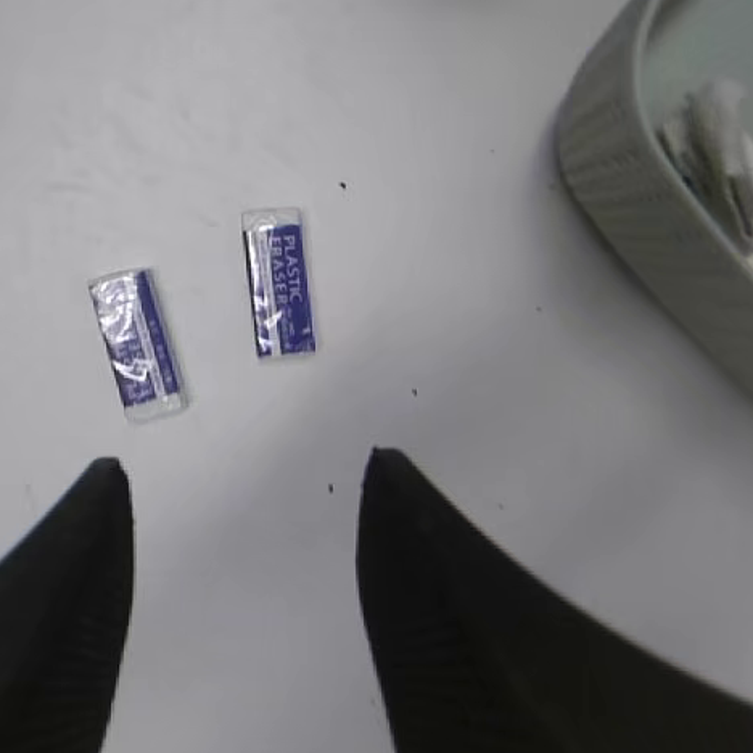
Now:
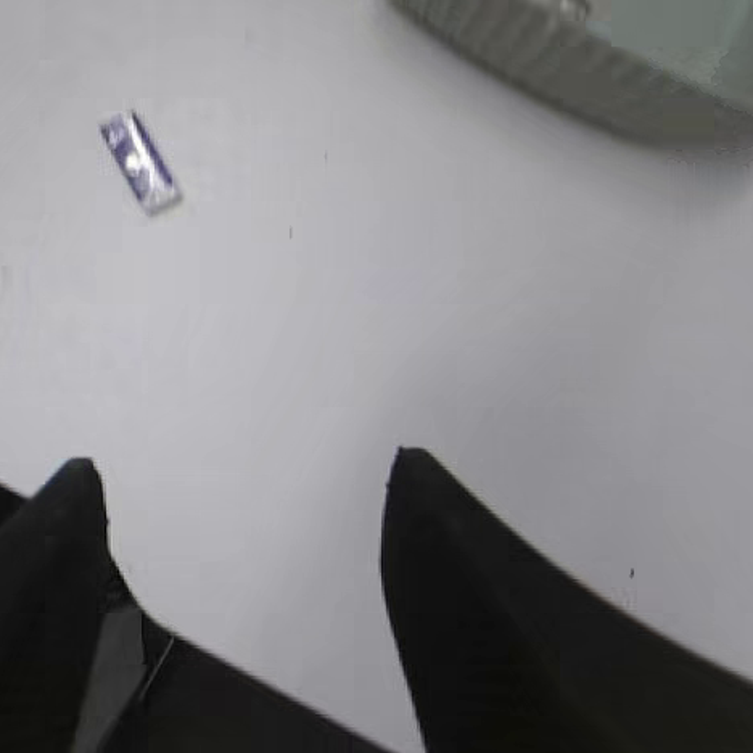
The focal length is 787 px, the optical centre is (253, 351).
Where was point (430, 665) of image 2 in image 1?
on the gripper
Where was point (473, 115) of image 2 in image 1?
[628, 385]
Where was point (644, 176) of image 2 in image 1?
out of view
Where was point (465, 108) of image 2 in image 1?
[619, 373]
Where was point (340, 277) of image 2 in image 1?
hidden
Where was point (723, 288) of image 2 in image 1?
out of view
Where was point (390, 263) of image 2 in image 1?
hidden
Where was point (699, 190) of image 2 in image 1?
out of view
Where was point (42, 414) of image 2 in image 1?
out of view
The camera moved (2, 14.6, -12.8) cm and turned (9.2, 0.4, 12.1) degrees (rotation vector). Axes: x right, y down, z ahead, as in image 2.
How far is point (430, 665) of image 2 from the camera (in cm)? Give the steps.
Match in image 1: it moves with the camera, so can't triangulate
Depth ≈ 9.9 cm
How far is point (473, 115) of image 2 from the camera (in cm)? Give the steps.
Match in image 1: (628, 385)
Lens distortion: small
With the camera's turn undone = (628, 385) rotated by (-9.2, -0.4, -12.1) degrees = (638, 432)
Shift in y = 432 − 115 = 317 px
Pixels from centre = 432 − 351 = 81 px
Depth = (focal length × move down − pixels from centre × move ahead) ÷ shift = (787 × 14.6 − 81 × (-12.8)) ÷ 317 = (11490.2 − (-1036.8)) ÷ 317 = 12527 ÷ 317 = 39.5 cm
